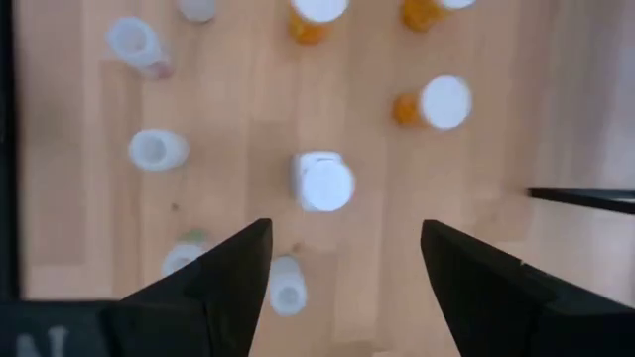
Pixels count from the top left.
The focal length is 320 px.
which of the blocky white bottle seen at (322, 182) and the spot at (131, 103) does the camera see from farther away The spot at (131, 103)
What is the depth value of the spot at (181, 198)? About 11.8in
For this photo, is the spot at (442, 242) or the spot at (294, 183) closer to the camera? The spot at (442, 242)
What's the spatial distance between the blocky white bottle seen at (322, 182) and the spot at (442, 242)? About 5.9in
